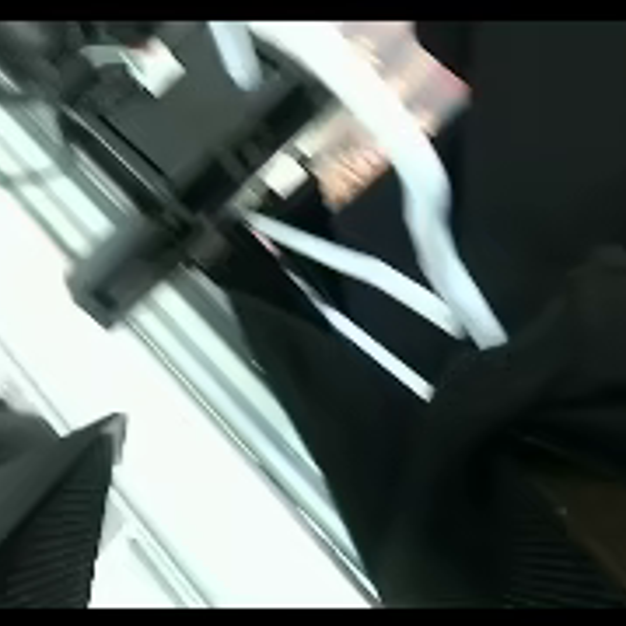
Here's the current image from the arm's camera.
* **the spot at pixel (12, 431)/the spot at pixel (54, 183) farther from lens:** the spot at pixel (54, 183)
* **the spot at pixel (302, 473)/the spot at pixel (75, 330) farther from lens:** the spot at pixel (75, 330)
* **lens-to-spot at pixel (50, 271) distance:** 57.1 cm
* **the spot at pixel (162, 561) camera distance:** 50.0 cm
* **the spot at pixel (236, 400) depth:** 49.9 cm
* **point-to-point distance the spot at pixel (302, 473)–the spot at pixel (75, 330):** 19.7 cm
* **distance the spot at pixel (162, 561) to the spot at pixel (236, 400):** 11.4 cm
